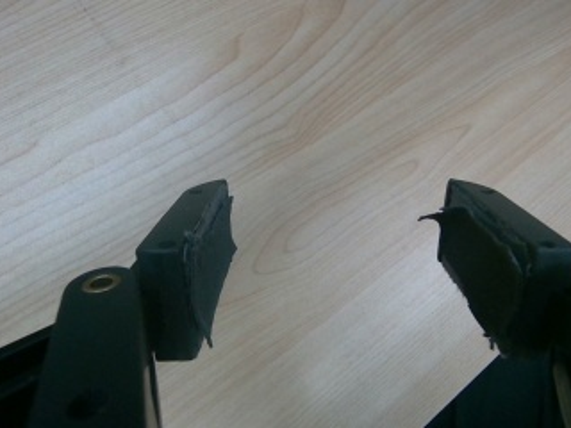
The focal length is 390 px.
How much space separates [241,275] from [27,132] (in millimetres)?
144

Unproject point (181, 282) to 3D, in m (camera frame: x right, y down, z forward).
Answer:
(-0.020, 0.014, 0.078)

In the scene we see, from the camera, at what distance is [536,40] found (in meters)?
0.28

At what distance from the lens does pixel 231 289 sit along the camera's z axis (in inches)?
8.75

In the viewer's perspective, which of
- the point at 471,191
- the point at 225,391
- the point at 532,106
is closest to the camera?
the point at 471,191

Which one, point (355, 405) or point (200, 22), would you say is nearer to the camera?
point (355, 405)

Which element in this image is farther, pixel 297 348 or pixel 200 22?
pixel 200 22

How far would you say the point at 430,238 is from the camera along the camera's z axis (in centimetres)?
24.2

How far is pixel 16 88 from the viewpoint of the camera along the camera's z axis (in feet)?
0.75

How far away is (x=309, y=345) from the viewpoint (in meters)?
0.22

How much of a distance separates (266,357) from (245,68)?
176mm

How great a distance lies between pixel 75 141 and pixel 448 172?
0.753ft

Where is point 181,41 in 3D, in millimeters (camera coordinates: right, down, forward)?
(-65, -108, 246)

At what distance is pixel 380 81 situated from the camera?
0.847 feet

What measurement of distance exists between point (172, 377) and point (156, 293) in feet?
0.51

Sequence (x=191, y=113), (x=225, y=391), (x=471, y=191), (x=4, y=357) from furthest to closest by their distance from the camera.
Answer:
(x=191, y=113) > (x=225, y=391) > (x=471, y=191) > (x=4, y=357)

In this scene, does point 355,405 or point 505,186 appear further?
point 505,186

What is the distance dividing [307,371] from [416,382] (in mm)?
66

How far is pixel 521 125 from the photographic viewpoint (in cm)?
26.5

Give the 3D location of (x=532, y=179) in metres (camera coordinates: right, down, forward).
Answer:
(0.172, -0.024, 0.259)

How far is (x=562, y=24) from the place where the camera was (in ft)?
0.94

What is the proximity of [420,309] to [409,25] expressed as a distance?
0.642ft

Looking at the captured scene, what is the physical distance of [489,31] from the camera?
0.28 metres
